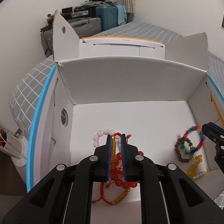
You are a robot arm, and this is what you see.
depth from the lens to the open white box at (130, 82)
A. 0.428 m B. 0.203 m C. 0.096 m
B
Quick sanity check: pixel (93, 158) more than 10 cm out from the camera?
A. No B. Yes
A
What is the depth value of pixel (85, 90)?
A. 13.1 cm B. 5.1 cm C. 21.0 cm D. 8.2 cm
C
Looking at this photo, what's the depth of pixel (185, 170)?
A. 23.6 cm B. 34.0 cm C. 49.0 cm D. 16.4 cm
D
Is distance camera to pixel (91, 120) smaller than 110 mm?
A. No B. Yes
A
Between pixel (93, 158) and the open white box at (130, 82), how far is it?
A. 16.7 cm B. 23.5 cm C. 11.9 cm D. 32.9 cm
A
